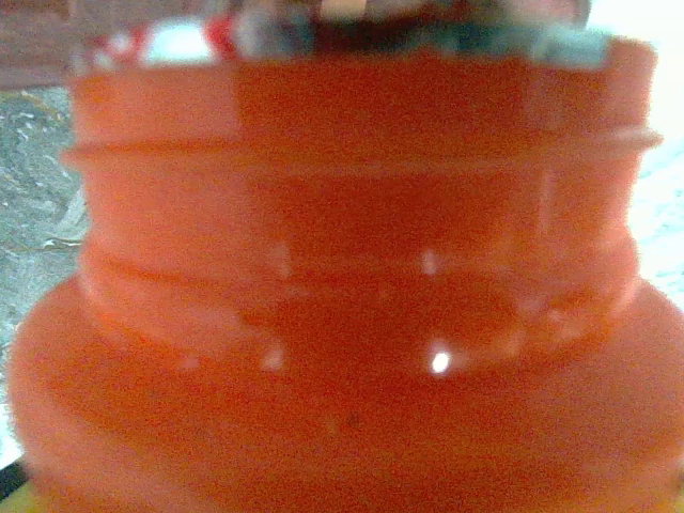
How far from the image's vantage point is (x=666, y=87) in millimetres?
71

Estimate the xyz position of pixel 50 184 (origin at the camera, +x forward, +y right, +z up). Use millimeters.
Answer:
(96, -69, 17)

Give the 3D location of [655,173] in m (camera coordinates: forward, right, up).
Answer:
(0.081, 0.060, 0.016)

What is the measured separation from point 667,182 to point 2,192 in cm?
14.6

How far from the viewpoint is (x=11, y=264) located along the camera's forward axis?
0.379 ft

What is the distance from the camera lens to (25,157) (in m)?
0.092

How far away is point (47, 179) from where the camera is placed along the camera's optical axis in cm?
9.5

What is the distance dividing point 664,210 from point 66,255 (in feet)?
0.471

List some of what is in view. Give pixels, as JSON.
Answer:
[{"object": "orange bottle", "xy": [342, 298]}]

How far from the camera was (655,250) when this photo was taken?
93mm

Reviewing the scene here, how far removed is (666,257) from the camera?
94mm

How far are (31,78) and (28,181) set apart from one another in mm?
27

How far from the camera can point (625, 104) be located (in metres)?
0.076

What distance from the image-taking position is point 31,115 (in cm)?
8.5
